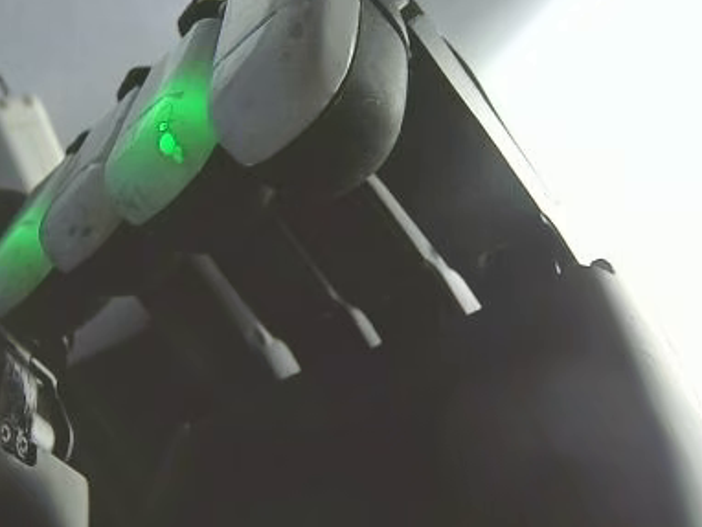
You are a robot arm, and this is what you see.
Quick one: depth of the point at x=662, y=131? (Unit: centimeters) From the lens, the point at x=662, y=131 is about 46 cm away.
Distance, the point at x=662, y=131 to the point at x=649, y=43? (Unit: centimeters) The direct distance between the point at x=662, y=131 and the point at x=649, y=43 works out to 7 cm.
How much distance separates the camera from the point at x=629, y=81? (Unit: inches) The point at x=629, y=81 is at a depth of 18 in.
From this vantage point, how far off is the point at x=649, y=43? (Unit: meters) The range from the camera to the point at x=649, y=43 is 0.44 m.
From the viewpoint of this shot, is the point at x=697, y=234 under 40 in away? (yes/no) Yes.
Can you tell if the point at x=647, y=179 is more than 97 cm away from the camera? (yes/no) No.
